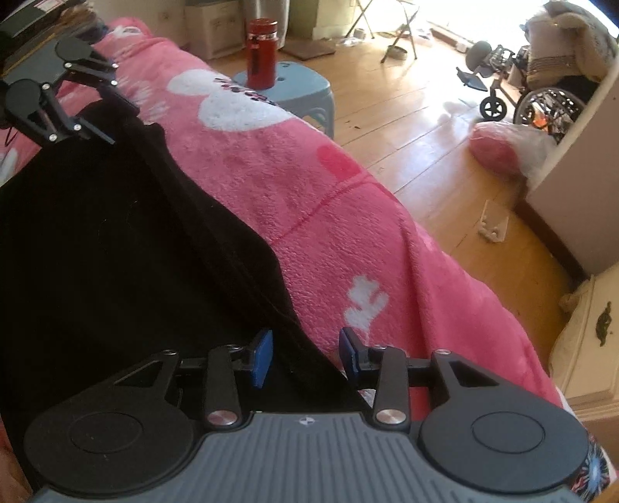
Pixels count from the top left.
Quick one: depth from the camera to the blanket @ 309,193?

Somewhere near 0.215 metres.

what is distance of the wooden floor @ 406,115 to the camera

It's 1.111 metres away.

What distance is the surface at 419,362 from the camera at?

Its depth is about 0.088 metres.

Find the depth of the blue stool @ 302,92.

I'd estimate 0.668 metres.

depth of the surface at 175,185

That's 0.194 metres.

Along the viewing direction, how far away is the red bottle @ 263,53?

Roughly 0.564 metres.

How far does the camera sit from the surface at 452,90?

It's 1.320 metres away.

